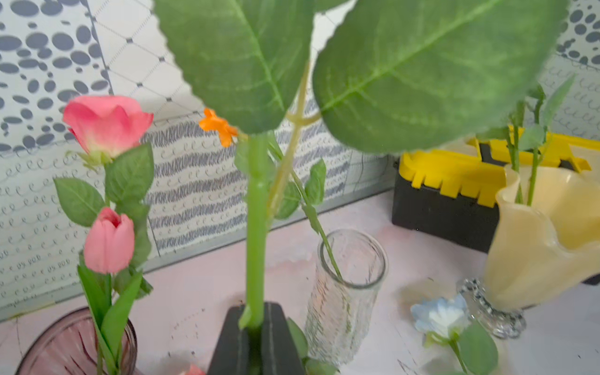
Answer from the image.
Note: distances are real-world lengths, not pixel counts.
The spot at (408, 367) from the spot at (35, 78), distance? 60.9 centimetres.
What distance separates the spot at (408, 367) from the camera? 51.2 centimetres.
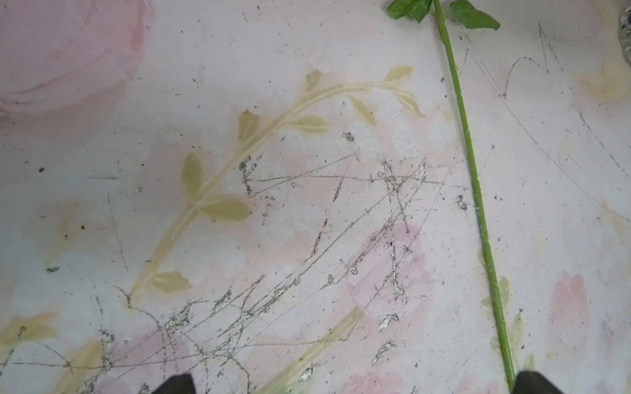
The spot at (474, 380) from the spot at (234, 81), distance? 27.4 centimetres.
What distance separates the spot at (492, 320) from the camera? 26.7 centimetres.
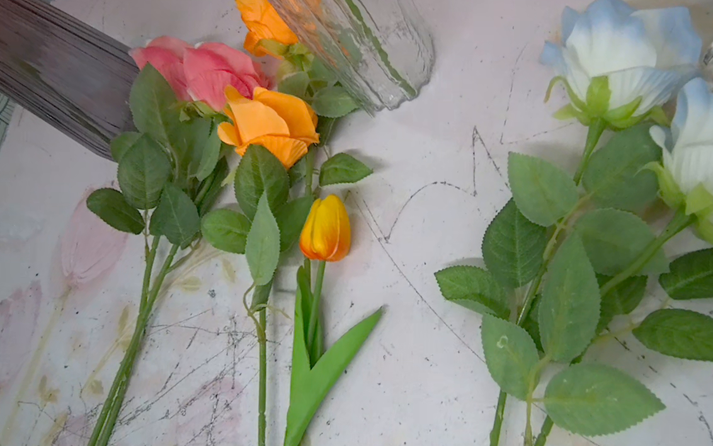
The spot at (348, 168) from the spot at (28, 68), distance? 26.9 centimetres.
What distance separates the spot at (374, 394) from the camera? 28.2 centimetres.
